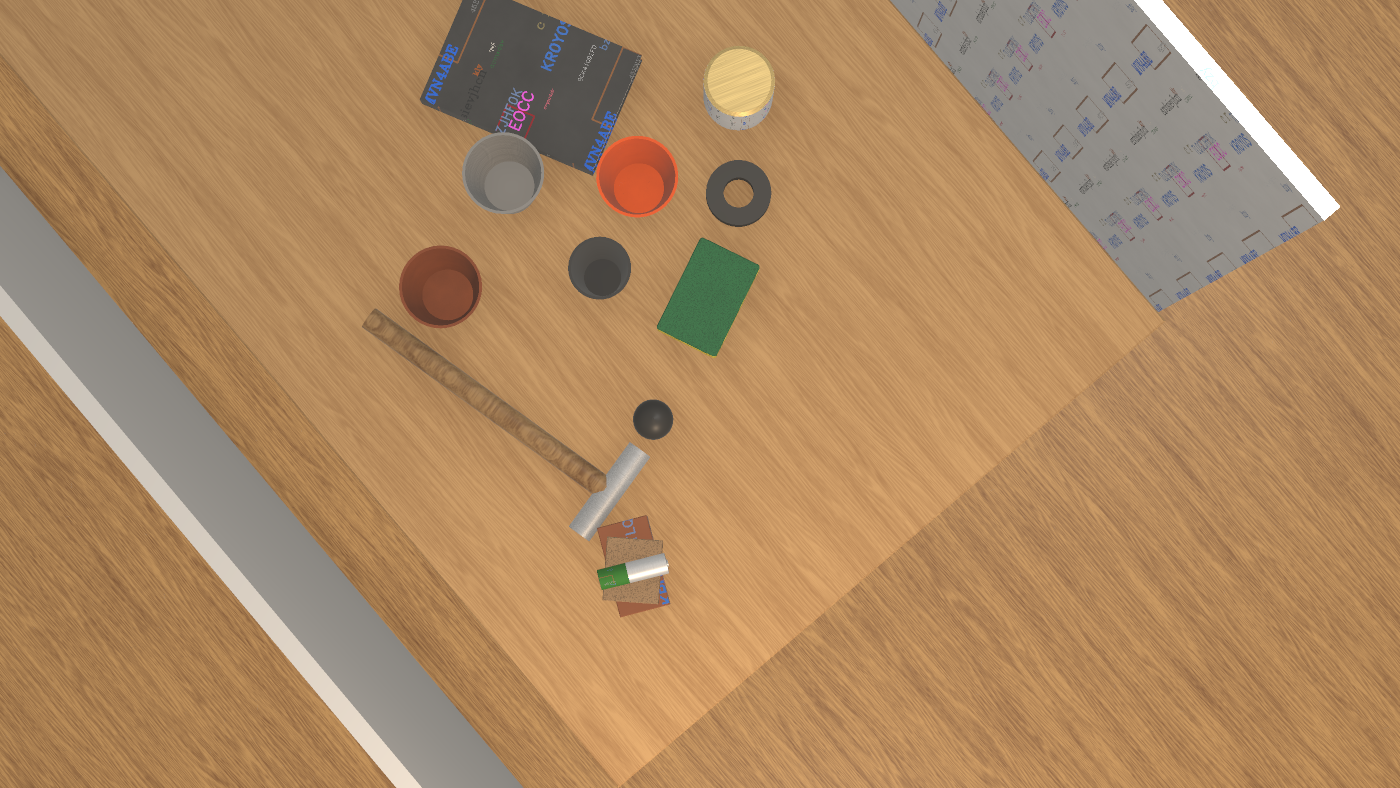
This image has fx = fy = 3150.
<question>Which one is closer up, the sponge @ column 708, row 297 or point column 1104, row 734?
A. the sponge @ column 708, row 297
B. point column 1104, row 734</question>
<answer>A.</answer>
<question>Length of the straight line joining the sponge @ column 708, row 297 and point column 322, row 387?
A. 1.47 meters
B. 0.42 meters
C. 0.79 meters</question>
<answer>B.</answer>
<question>If I'm looking through this camera, how far away is point column 408, row 270?
A. 2.06 meters
B. 5.18 meters
C. 3.27 meters</question>
<answer>C.</answer>
<question>I'd like the distance from the camera to the hammer @ column 519, row 426.
A. 3.32 meters
B. 1.55 meters</question>
<answer>A.</answer>
<question>What's the distance from my viewpoint to the box @ column 629, row 553?
A. 3.17 meters
B. 6.85 meters
C. 4.66 meters</question>
<answer>A.</answer>
<question>how far is point column 618, row 606 from the box @ column 629, row 553 in real life
A. 0.09 meters
B. 0.15 meters</question>
<answer>A.</answer>
